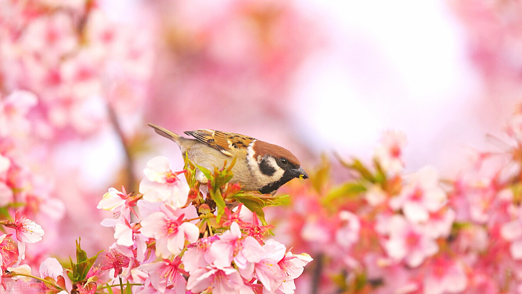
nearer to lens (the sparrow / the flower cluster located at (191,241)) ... the flower cluster
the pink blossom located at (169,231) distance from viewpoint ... 44.0 cm
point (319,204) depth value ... 80.9 cm
